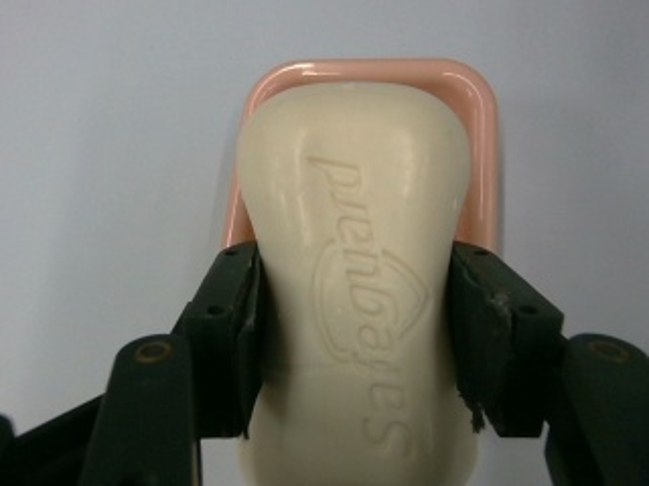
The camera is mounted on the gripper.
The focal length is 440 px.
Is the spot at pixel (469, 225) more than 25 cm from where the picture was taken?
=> No
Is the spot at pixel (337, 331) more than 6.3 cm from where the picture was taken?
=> Yes
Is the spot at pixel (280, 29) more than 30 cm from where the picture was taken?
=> No
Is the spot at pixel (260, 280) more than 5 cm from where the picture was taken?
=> Yes
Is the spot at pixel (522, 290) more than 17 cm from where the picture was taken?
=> No
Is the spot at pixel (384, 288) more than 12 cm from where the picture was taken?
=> No
